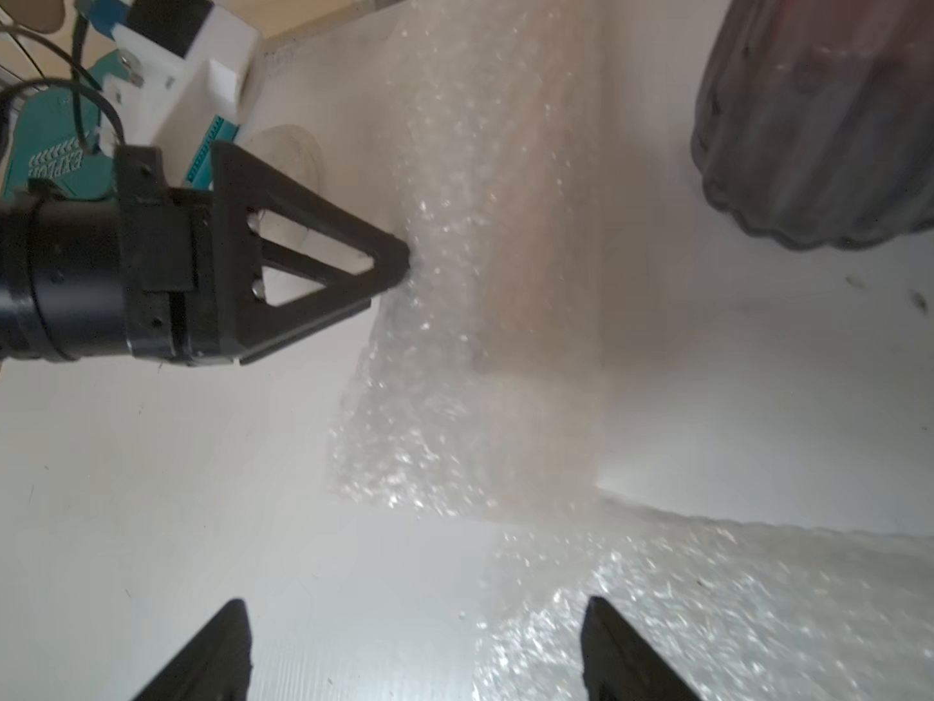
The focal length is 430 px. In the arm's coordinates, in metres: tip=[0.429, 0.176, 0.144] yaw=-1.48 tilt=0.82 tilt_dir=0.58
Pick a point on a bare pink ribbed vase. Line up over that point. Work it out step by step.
Bare pink ribbed vase: at (851, 134)
Where the gripper would land: (531, 555)
Error right in the image ≈ 0.117 m
Error up in the image ≈ 0.129 m
Image right, in the arm's axes = (cos(yaw), sin(yaw)) = (cos(-1.48), sin(-1.48)) = (0.091, -0.996)
Image up, in the arm's axes = (-sin(yaw), cos(yaw)) = (0.996, 0.091)
Move = error right × image right + error up × image up = 0.117 × (0.091, -0.996) + 0.129 × (0.996, 0.091) = (0.139, -0.105) m
Goal = tip + move = (0.429, 0.176) + (0.139, -0.105) = (0.568, 0.071) m
Length of the move = √(0.139² + (-0.105)²) = 0.174 m
Lined up before the move (within 0.02 m)? 0.174 ≥ 0.02, so no
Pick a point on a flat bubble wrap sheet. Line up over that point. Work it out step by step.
Flat bubble wrap sheet: at (784, 636)
Where the gripper would land: (531, 555)
Error right in the image ≈ 0.093 m
Error up in the image ≈ -0.020 m
Image right, in the arm's axes = (cos(yaw), sin(yaw)) = (cos(-1.48), sin(-1.48)) = (0.091, -0.996)
Image up, in the arm's axes = (-sin(yaw), cos(yaw)) = (0.996, 0.091)
Move = error right × image right + error up × image up = 0.093 × (0.091, -0.996) + (-0.020) × (0.996, 0.091) = (-0.011, -0.094) m
Goal = tip + move = (0.429, 0.176) + (-0.011, -0.094) = (0.418, 0.082) m
Length of the move = √((-0.011)² + (-0.094)²) = 0.095 m
Lined up before the move (within 0.02 m)? 0.095 ≥ 0.02, so no
